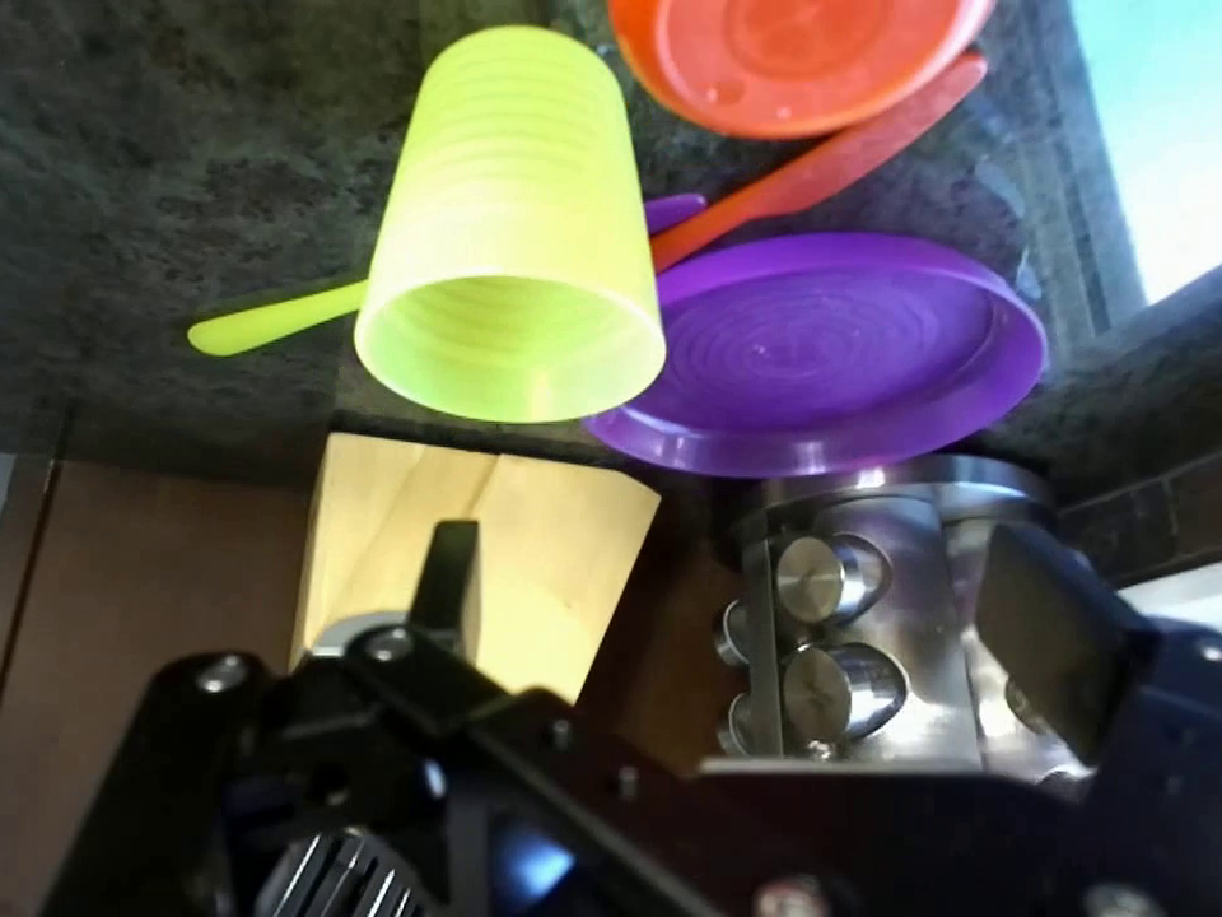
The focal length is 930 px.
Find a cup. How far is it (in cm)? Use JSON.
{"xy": [511, 313], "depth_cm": 26.2}
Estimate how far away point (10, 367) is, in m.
0.431
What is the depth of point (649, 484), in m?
0.533
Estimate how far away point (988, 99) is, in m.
0.264
